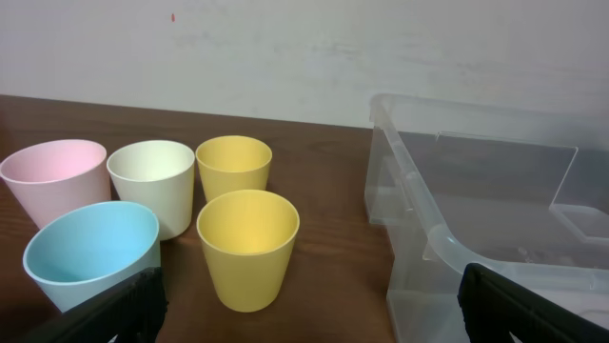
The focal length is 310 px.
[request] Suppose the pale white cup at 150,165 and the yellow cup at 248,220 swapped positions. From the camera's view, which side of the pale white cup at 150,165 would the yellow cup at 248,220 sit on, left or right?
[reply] left
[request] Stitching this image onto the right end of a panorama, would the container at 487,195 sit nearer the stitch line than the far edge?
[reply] no
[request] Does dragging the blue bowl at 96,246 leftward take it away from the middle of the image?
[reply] yes
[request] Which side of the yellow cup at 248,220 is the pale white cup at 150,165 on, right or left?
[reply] left
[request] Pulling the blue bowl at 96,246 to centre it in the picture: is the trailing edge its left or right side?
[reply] left
